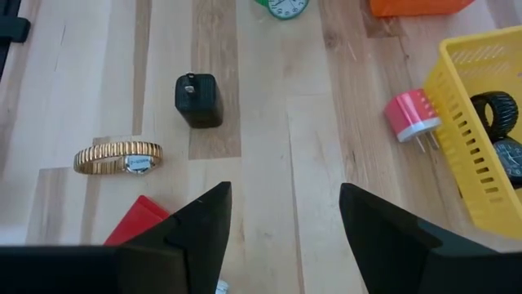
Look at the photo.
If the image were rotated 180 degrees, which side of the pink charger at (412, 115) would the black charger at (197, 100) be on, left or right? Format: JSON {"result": "right"}
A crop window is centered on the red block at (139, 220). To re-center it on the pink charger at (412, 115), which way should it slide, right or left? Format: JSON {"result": "right"}
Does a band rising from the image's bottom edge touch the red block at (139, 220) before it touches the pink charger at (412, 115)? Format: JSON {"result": "yes"}
